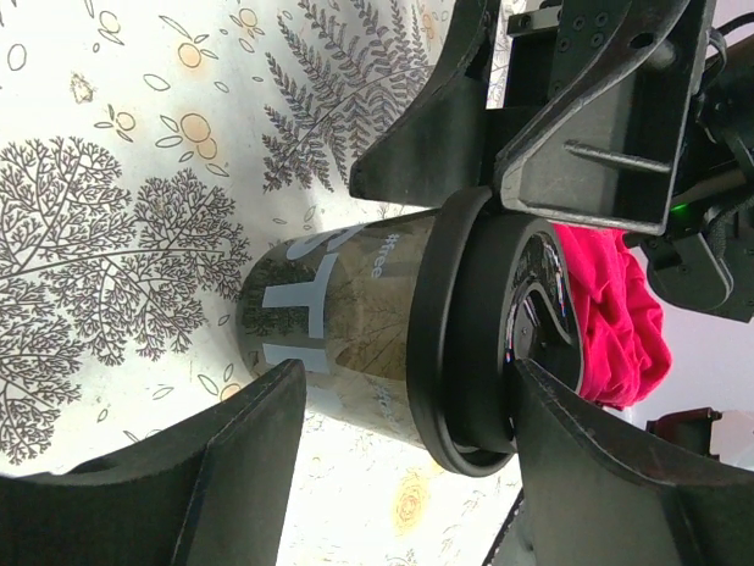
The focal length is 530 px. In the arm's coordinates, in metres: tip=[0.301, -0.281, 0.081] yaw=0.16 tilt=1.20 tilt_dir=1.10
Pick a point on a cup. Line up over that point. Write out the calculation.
Cup: pixel (406, 301)
Where the gripper would land: (407, 364)
Offset right in the image ≈ -0.008 m
Offset up in the image ≈ 0.018 m
Image right, in the arm's axes = (cos(yaw), sin(yaw)) = (cos(0.16), sin(0.16)) = (0.987, 0.159)
Image up, in the arm's axes = (-sin(yaw), cos(yaw)) = (-0.159, 0.987)
Move = offset right × image right + offset up × image up = -0.008 × (0.987, 0.159) + 0.018 × (-0.159, 0.987) = (-0.011, 0.016) m
New position = tip + move = (0.301, -0.281) + (-0.011, 0.016) = (0.290, -0.265) m
Length of the move = √((-0.011)² + 0.016²) = 0.019 m
Already lined up (within 0.02 m)? 0.019 < 0.02, so yes
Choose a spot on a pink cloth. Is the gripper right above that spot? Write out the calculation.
Pink cloth: pixel (619, 310)
Where the gripper would land: (407, 364)
Offset right in the image ≈ 0.425 m
Offset up in the image ≈ -0.002 m
Image right, in the arm's axes = (cos(yaw), sin(yaw)) = (cos(0.16), sin(0.16)) = (0.987, 0.159)
Image up, in the arm's axes = (-sin(yaw), cos(yaw)) = (-0.159, 0.987)
Move = offset right × image right + offset up × image up = 0.425 × (0.987, 0.159) + (-0.002) × (-0.159, 0.987) = (0.420, 0.066) m
New position = tip + move = (0.301, -0.281) + (0.420, 0.066) = (0.721, -0.215) m
Length of the move = √(0.420² + 0.066²) = 0.425 m
Lined up (within 0.02 m)? 0.425 ≥ 0.02, so no
